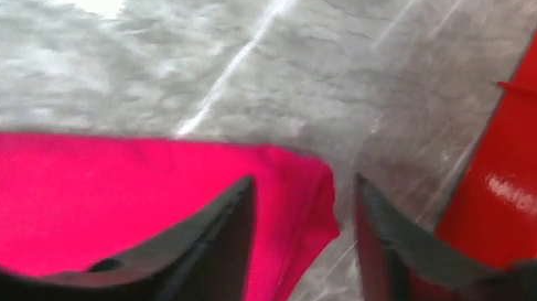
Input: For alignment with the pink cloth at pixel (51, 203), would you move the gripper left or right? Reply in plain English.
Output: The pink cloth at pixel (51, 203) lies to the gripper's left.
